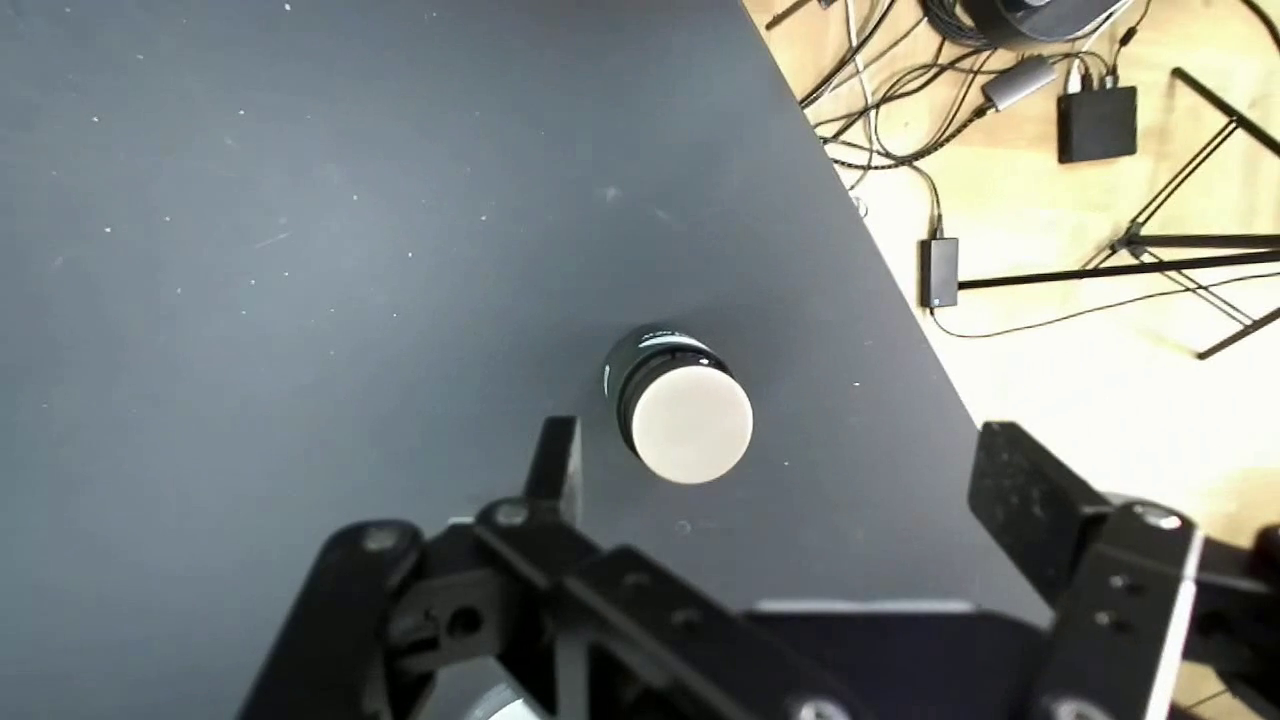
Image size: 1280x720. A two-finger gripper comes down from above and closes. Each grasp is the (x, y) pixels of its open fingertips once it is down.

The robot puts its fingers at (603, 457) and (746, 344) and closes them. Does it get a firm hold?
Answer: Yes

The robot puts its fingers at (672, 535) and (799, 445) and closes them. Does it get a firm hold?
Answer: No

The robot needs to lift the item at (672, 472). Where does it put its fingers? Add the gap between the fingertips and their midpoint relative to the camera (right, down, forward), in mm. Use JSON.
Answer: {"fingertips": [[615, 453], [748, 365]], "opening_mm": 74, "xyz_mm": [17, 21, 338]}

